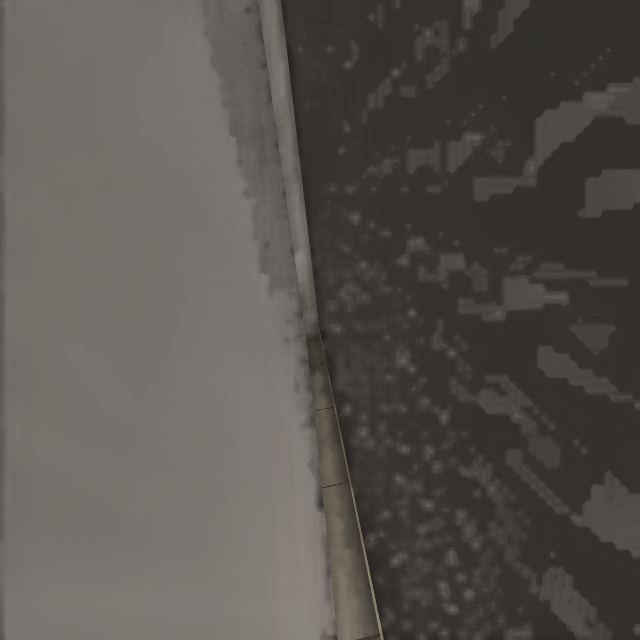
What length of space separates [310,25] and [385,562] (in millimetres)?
873

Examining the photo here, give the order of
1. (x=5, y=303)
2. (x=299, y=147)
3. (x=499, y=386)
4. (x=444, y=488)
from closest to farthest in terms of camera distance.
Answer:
(x=5, y=303) → (x=499, y=386) → (x=444, y=488) → (x=299, y=147)

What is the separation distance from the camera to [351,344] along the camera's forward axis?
47.1 centimetres

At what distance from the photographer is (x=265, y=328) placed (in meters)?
0.195

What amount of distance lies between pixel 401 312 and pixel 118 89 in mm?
181

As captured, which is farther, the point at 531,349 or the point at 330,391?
the point at 330,391

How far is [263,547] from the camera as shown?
11.4 centimetres

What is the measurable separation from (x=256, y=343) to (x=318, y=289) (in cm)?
116.5

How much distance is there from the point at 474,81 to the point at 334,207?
1.234ft

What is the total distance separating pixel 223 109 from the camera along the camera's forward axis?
152 millimetres

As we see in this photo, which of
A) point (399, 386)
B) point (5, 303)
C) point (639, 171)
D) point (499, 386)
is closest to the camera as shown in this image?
point (5, 303)

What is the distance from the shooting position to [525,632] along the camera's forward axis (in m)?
0.107

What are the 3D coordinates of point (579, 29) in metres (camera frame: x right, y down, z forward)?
(0.058, -0.065, 0.061)

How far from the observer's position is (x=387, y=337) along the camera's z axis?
0.803 ft

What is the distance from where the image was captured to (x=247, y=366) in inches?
5.04

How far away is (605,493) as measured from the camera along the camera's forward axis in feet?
0.225

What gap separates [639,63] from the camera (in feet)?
0.169

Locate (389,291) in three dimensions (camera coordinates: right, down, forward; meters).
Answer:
(0.057, -0.023, 0.221)

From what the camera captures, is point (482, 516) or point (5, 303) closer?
point (5, 303)

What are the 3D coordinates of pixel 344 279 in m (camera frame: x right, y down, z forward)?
(0.041, -0.067, 0.451)

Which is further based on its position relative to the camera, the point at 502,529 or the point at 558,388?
the point at 502,529

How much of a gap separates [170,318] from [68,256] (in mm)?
27

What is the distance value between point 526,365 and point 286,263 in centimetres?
55.6
